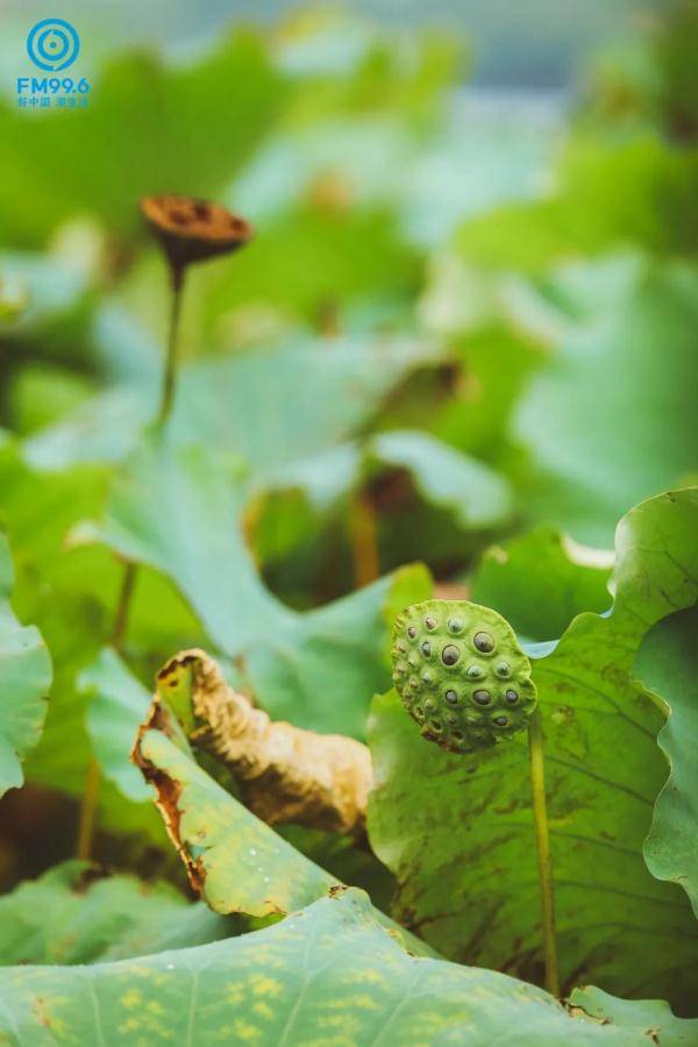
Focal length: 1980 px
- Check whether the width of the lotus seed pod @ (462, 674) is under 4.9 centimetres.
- No.
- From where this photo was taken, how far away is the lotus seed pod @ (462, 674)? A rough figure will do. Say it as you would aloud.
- One hundred thirteen centimetres.
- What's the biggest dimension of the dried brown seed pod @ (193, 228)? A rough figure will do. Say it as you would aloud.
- Eight centimetres.
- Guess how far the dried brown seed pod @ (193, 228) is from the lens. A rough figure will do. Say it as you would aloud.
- One hundred thirty-nine centimetres.
